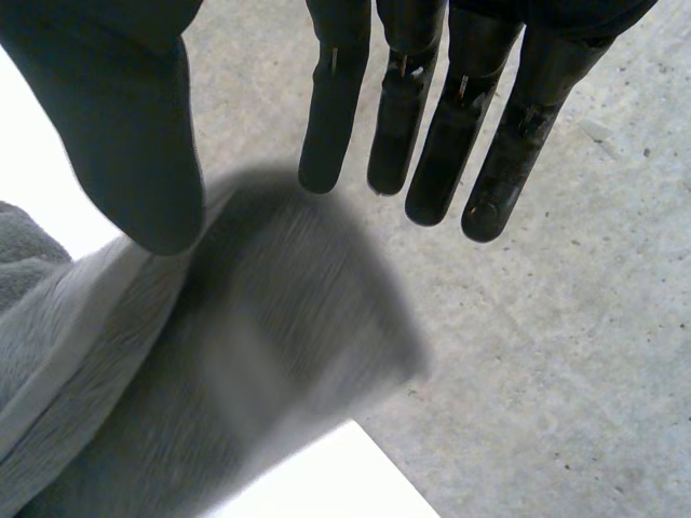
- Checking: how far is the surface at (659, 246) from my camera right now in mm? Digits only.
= 588
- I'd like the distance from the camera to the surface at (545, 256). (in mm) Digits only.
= 626
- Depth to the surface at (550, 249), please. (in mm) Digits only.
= 624
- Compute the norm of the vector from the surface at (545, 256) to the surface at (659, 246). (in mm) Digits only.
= 147
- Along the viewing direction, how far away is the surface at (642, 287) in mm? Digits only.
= 596
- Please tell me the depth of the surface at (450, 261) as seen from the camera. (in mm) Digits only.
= 660
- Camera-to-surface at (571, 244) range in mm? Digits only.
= 616
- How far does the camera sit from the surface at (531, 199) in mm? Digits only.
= 626
